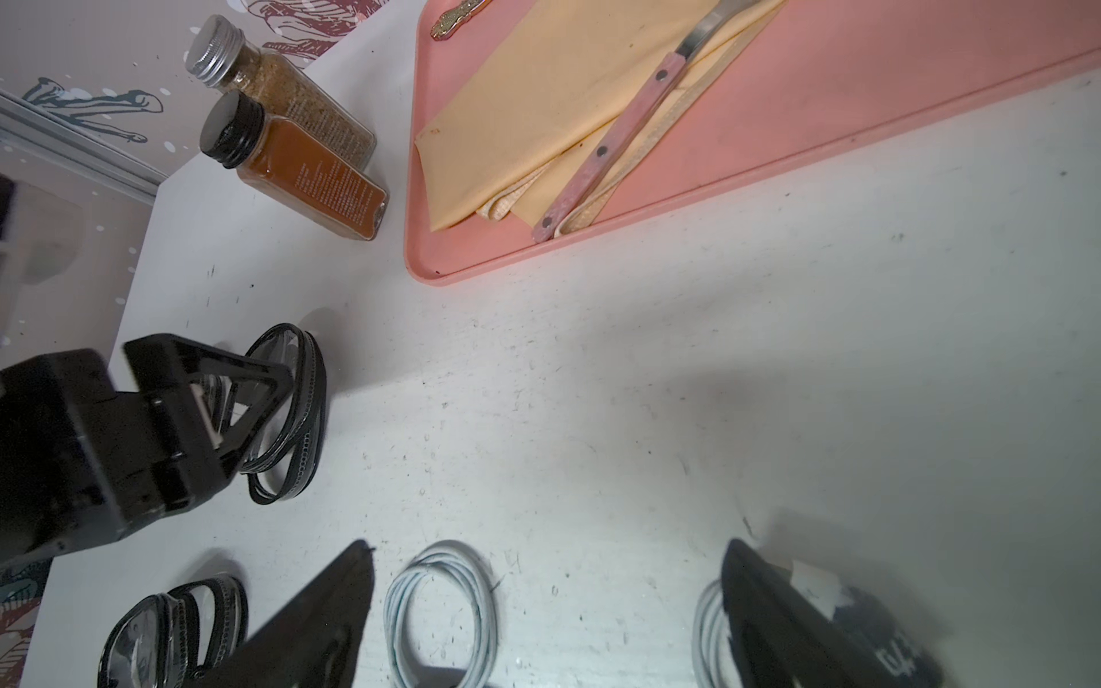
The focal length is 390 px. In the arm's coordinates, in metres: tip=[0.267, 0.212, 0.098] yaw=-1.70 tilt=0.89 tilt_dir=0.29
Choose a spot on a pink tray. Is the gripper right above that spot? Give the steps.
Pink tray: at (835, 119)
Spot straight below the gripper: (640, 526)
Gap right in the picture ≈ 0.101 m
Gap up in the picture ≈ 0.160 m
Picture right, in the arm's axes = (cos(yaw), sin(yaw)) = (cos(-1.70), sin(-1.70)) = (-0.129, -0.992)
Picture up, in the arm's axes = (-sin(yaw), cos(yaw)) = (0.992, -0.129)
Move = gap right × picture right + gap up × picture up = 0.101 × (-0.129, -0.992) + 0.160 × (0.992, -0.129) = (0.146, -0.121) m
Target = tip + move = (0.267, 0.212) + (0.146, -0.121) = (0.413, 0.091) m
Distance to move = √(0.146² + (-0.121)²) = 0.190 m
Lined up (within 0.02 m)? 0.190 ≥ 0.02, so no
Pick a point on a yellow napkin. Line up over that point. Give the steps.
Yellow napkin: at (537, 108)
Spot straight below the gripper: (640, 526)
Gap right in the picture ≈ -0.046 m
Gap up in the picture ≈ 0.226 m
Picture right, in the arm's axes = (cos(yaw), sin(yaw)) = (cos(-1.70), sin(-1.70)) = (-0.129, -0.992)
Picture up, in the arm's axes = (-sin(yaw), cos(yaw)) = (0.992, -0.129)
Move = gap right × picture right + gap up × picture up = -0.046 × (-0.129, -0.992) + 0.226 × (0.992, -0.129) = (0.230, 0.016) m
Target = tip + move = (0.267, 0.212) + (0.230, 0.016) = (0.497, 0.228) m
Distance to move = √(0.230² + 0.016²) = 0.231 m
Lined up already (within 0.02 m)? 0.231 ≥ 0.02, so no
